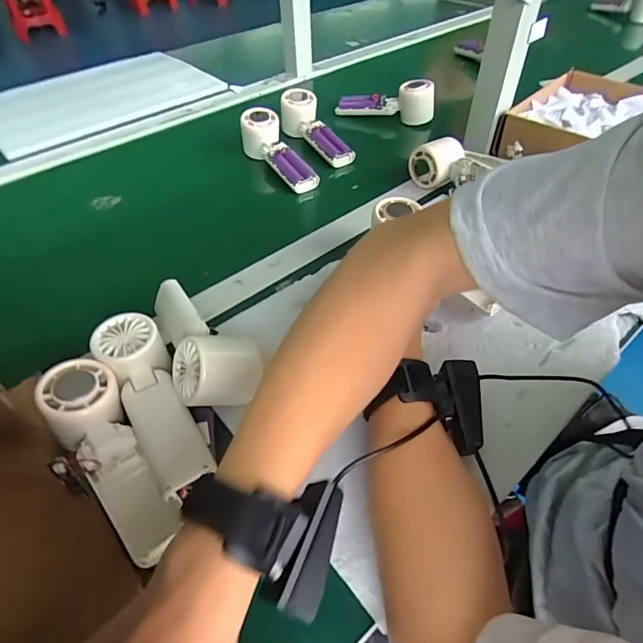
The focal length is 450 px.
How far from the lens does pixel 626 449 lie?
45.7 centimetres

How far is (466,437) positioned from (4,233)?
63.0cm

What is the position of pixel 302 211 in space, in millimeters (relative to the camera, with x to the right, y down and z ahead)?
(-31, -177, 715)

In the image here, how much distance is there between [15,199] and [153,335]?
0.416 metres

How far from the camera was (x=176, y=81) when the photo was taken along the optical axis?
2.939ft

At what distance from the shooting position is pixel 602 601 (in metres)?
0.359

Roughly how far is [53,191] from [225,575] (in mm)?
634

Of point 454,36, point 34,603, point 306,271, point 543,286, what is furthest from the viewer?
point 454,36

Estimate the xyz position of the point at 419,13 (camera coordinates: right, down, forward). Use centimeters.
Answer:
(30.7, -96.1, 139.3)

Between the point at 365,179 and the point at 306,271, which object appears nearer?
the point at 306,271

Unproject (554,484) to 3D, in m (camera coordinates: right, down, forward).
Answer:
(0.250, 0.174, 0.477)

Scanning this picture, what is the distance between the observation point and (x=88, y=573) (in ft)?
1.075

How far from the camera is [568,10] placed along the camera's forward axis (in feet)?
3.905

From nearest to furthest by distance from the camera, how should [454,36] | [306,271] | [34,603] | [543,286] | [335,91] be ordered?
[543,286] < [34,603] < [306,271] < [335,91] < [454,36]

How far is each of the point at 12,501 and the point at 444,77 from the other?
4.421 feet

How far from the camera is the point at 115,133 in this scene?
29.31 inches

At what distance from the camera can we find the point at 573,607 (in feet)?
1.299

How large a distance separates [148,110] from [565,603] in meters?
0.927

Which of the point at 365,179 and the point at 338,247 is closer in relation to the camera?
the point at 338,247

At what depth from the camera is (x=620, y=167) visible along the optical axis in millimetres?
218

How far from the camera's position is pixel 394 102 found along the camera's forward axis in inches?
29.45

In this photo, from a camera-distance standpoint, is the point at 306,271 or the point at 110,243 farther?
the point at 110,243
